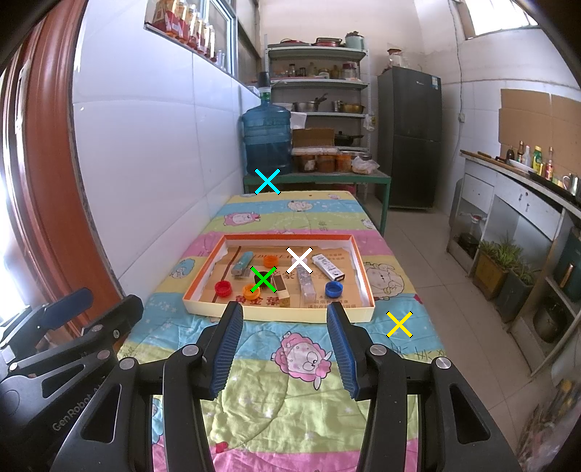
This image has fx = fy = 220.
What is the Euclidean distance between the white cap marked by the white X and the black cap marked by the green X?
3in
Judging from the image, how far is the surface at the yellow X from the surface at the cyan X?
40in
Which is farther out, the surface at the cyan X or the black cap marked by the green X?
The surface at the cyan X
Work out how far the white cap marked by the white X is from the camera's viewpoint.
18in
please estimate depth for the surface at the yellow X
12in
